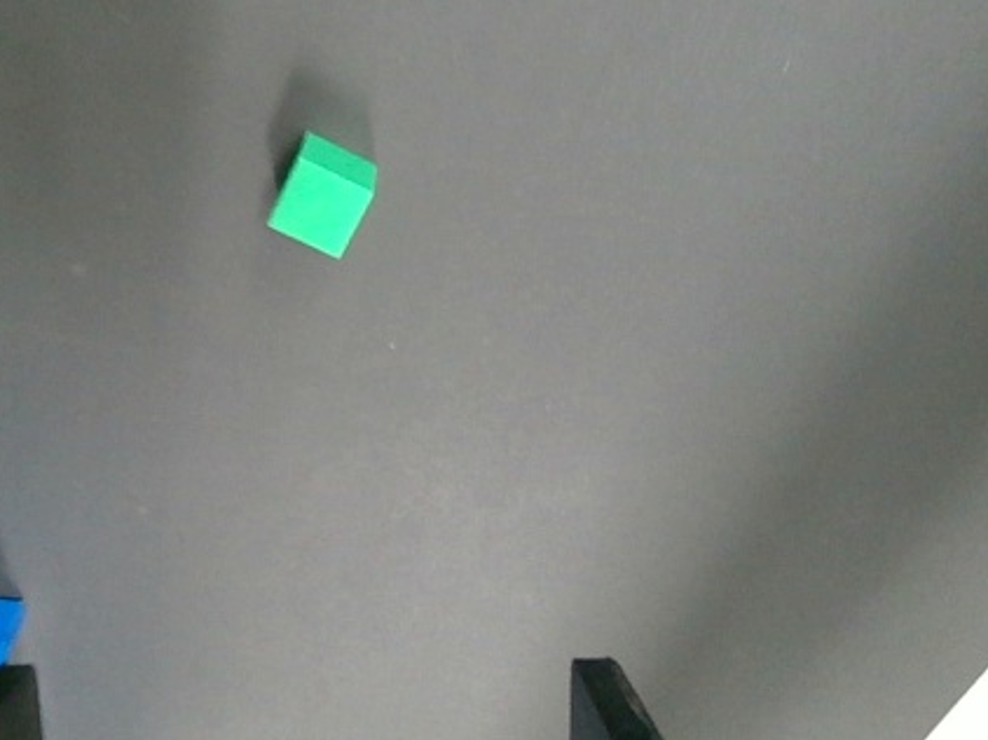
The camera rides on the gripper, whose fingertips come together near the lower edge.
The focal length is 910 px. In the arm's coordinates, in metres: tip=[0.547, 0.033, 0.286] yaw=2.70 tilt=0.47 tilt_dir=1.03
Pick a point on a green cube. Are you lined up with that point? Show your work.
Green cube: pixel (324, 202)
Going straight down, the gripper lands at: (366, 199)
Error right in the image: about -0.017 m
Error up in the image: about -0.001 m
Image right, in the arm's axes = (cos(yaw), sin(yaw)) = (cos(2.70), sin(2.70)) = (-0.904, 0.427)
Image up, in the arm's axes = (-sin(yaw), cos(yaw)) = (-0.427, -0.904)
Move = error right * image right + error up * image up = -0.017 * (-0.904, 0.427) + (-0.001) * (-0.427, -0.904) = (0.016, -0.006) m
Goal = tip + move = (0.547, 0.033) + (0.016, -0.006) = (0.563, 0.027) m
Length of the move = sqrt(0.016^2 + (-0.006)^2) = 0.017 m
Lined up (within 0.02 m)? 0.017 < 0.02, so yes
